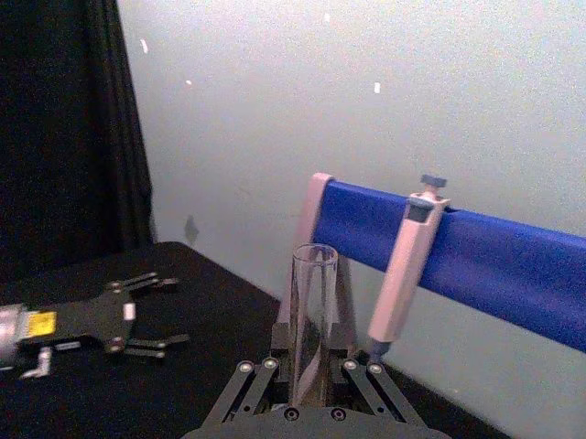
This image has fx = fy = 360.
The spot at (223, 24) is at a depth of 59.5 cm.
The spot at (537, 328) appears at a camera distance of 23.7 cm.
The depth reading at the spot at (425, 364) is 45.8 cm.
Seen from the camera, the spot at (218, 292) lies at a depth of 67.3 cm.
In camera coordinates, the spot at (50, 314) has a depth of 35.1 cm.
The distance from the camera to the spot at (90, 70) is 84.5 cm.
